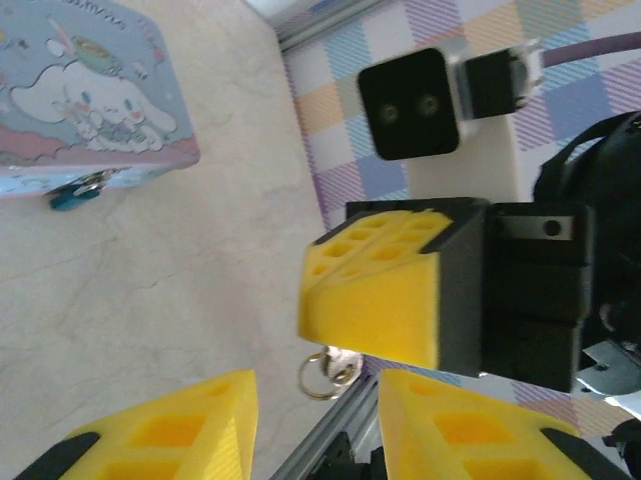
<question>To wedge a folded napkin into the gap between the small silvery key located at [341, 361] and the padlock located at [70, 198], which side of the padlock located at [70, 198] should it go against, from the camera's view: left or right?
A) right
B) left</question>
<answer>A</answer>
<question>To put the padlock located at [70, 198] at the image centre by turning the camera, should the camera turn left or right?
A) right
B) left</question>
<answer>B</answer>
<question>If the gripper traveled in a straight line from the camera to each object, which trip would be shorter, the padlock located at [70, 198] or the small silvery key located at [341, 361]?
A) the padlock
B) the small silvery key</question>
<answer>B</answer>
<question>If you covered the half of the photo that doesn't show the part of the pale blue cartoon tin located at [91, 95], which half would stay visible, left or right?
A) right
B) left</question>
<answer>B</answer>
